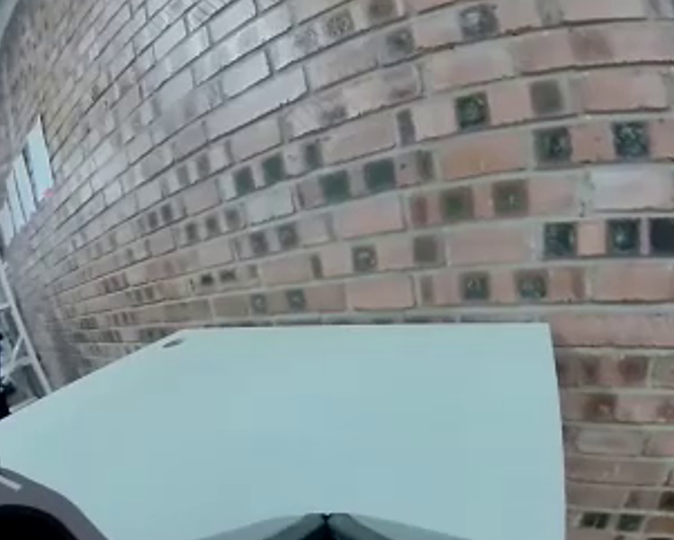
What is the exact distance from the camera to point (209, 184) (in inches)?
26.84

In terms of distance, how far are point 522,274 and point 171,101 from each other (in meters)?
0.76

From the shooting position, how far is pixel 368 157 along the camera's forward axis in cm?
51.5

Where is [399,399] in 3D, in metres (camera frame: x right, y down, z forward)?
(0.061, 0.121, 0.301)

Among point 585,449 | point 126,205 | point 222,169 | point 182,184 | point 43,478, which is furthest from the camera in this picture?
point 126,205

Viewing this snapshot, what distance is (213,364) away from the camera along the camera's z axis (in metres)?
0.51

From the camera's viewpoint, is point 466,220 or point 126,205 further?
point 126,205

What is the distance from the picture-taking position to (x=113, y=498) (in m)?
0.21

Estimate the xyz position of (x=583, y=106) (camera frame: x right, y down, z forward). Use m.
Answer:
(0.299, -0.216, 0.366)

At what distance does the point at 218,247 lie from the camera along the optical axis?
2.318 ft

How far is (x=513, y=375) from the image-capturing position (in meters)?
0.30

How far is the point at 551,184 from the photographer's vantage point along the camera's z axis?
402mm

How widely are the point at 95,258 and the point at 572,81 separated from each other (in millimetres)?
1288

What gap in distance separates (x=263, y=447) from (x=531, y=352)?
0.30 m

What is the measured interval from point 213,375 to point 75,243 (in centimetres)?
103.1

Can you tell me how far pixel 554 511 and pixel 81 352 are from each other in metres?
1.78

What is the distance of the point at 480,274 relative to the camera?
468mm

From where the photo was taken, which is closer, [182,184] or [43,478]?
[43,478]

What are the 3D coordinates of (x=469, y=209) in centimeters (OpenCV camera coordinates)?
(18.0, -8.7, 46.0)

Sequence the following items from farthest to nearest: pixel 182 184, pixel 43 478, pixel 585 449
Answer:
pixel 182 184 → pixel 585 449 → pixel 43 478

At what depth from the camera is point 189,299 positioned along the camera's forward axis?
796 mm

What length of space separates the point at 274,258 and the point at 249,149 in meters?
0.21

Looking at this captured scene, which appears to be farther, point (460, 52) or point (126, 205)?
point (126, 205)
